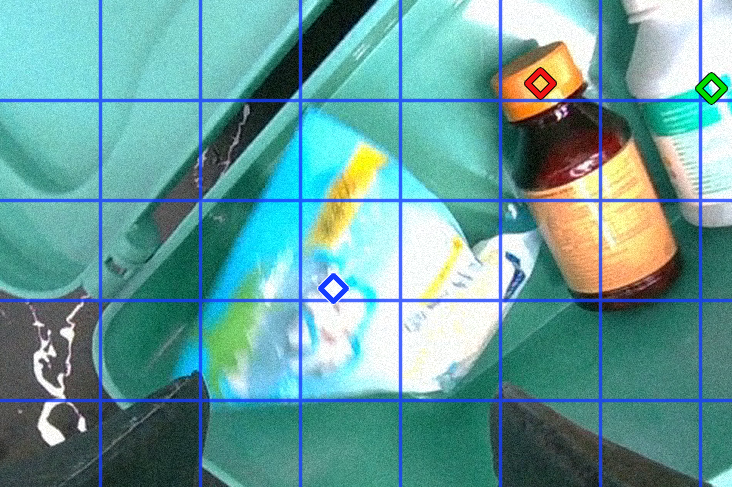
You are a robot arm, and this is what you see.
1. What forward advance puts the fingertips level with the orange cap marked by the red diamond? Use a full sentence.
The orange cap marked by the red diamond lies ahead of the gripper tips, along the gripper axis, by 110 millimetres.
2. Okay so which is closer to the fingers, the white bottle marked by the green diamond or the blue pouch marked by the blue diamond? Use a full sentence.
Of the blue pouch marked by the blue diamond and the white bottle marked by the green diamond, the fingertips are closer to the blue pouch.
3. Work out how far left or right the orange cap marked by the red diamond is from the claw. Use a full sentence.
The TCP must translate sideways to align with the orange cap marked by the red diamond, by 64 millimetres right.
